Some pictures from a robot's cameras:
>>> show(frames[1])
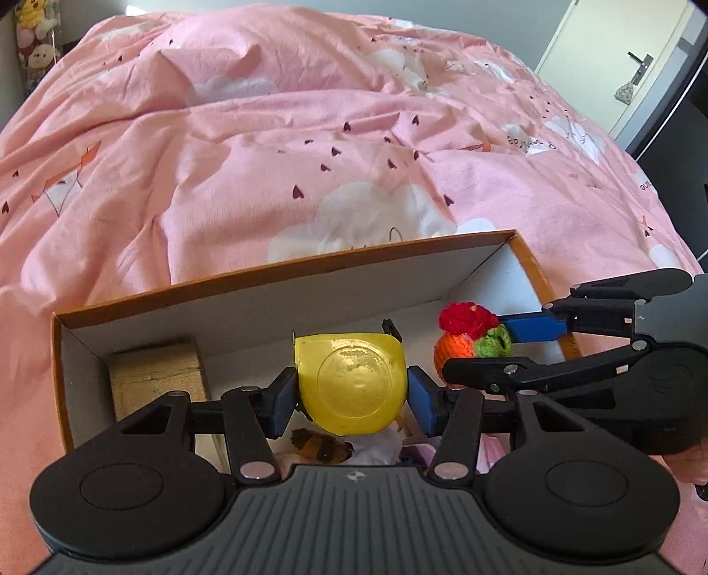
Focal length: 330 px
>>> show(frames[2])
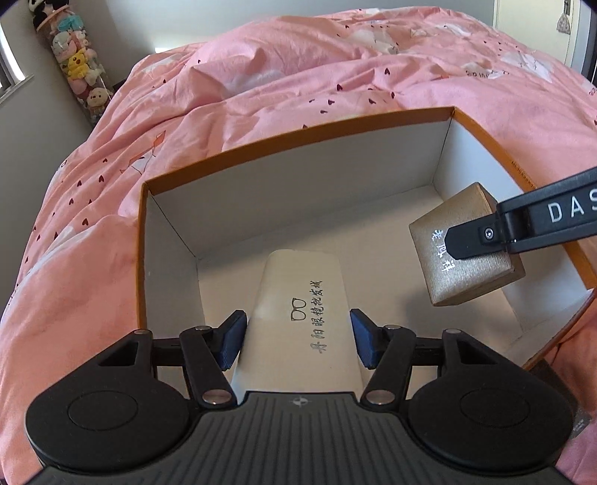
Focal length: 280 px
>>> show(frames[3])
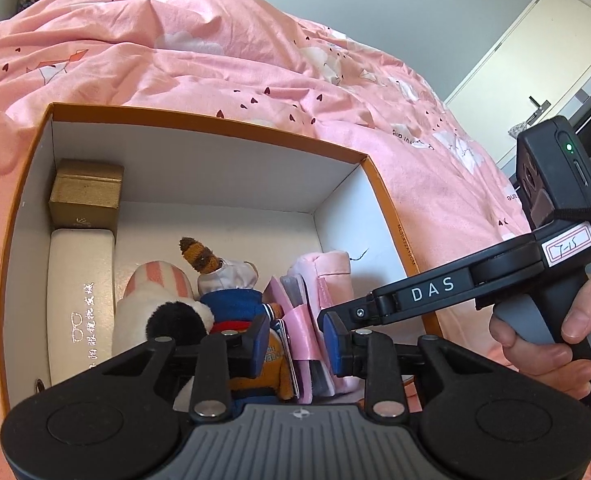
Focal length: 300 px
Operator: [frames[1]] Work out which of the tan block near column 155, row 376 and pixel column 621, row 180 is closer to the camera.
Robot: The tan block near column 155, row 376
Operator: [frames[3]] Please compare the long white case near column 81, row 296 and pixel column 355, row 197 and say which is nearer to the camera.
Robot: The long white case near column 81, row 296
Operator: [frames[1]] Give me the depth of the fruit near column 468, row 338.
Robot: 17.9 cm
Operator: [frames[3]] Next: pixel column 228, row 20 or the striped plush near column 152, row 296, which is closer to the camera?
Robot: The striped plush near column 152, row 296
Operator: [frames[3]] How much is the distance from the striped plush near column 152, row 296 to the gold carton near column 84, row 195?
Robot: 9.9 cm
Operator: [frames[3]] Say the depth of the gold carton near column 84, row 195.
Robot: 18.8 cm
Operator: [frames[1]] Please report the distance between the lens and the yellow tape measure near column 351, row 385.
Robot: 13.5 cm
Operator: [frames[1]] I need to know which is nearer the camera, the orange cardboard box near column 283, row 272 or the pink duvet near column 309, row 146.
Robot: The orange cardboard box
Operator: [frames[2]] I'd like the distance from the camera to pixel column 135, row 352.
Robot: 7.7 cm
